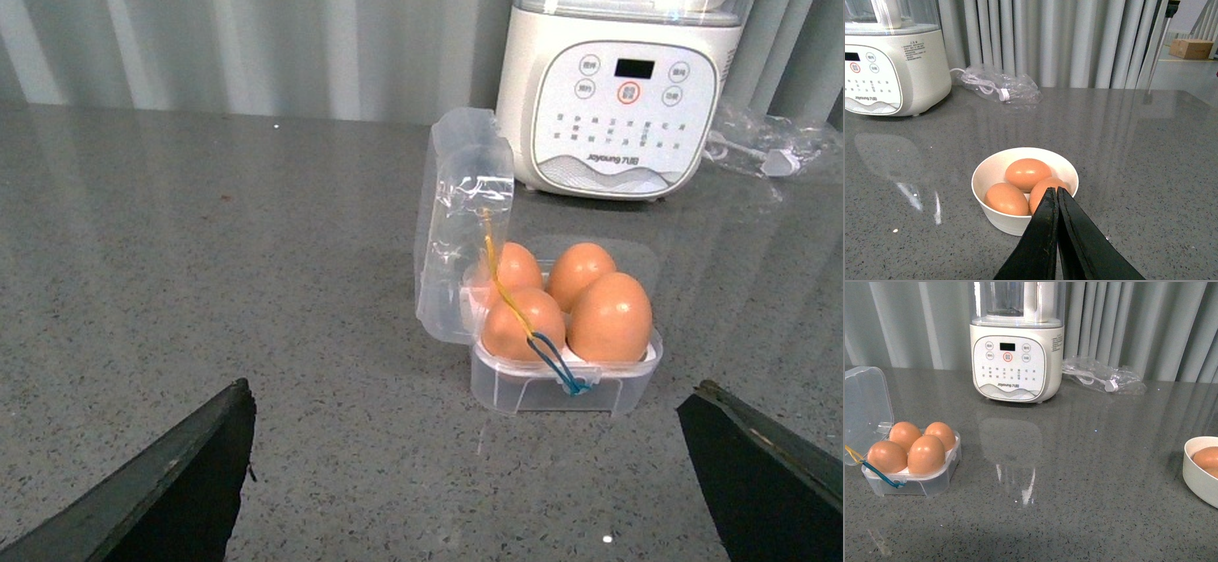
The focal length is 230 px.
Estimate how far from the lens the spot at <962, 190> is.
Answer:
313 mm.
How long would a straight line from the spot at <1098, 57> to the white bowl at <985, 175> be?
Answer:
566 mm.
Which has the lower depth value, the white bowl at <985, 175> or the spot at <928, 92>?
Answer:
The white bowl at <985, 175>.
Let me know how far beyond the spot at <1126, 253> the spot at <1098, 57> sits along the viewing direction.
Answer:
458 mm.
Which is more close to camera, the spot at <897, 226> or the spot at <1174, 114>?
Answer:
The spot at <897, 226>.
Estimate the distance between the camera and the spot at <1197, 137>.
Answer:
447 mm.
